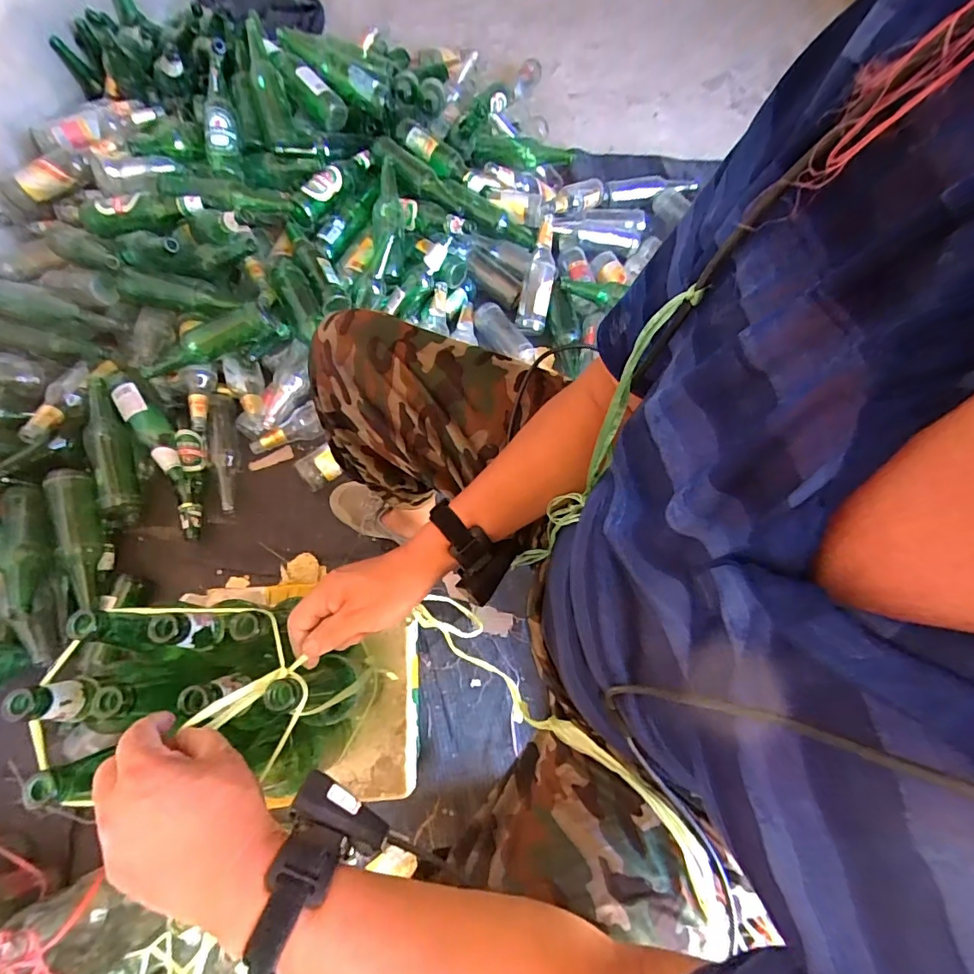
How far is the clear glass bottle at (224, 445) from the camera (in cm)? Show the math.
Edges: (221, 390), (225, 514)
Physical size ~ 25.6 cm
Apparent size = sqrt((225 - 221)**2 + (514 - 390)**2) = 124 px
Focal length ~ 490 px
Depth = focal length * physical size / apparent size = 490 * 25.6 / 124 = 101.2 cm
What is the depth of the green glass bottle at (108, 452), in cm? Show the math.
Edges: (91, 379), (130, 525)
Physical size ~ 28.6 cm
Apparent size = sqrt((130 - 91)**2 + (525 - 379)**2) = 151 px
Depth = focal length * physical size / apparent size = 490 * 28.6 / 151 = 92.8 cm
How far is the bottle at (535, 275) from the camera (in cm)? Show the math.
Edges: (552, 217), (527, 333)
Physical size ~ 28.2 cm
Apparent size = sqrt((552 - 527)**2 + (333 - 217)**2) = 119 px
Depth = focal length * physical size / apparent size = 490 * 28.2 / 119 = 116.1 cm
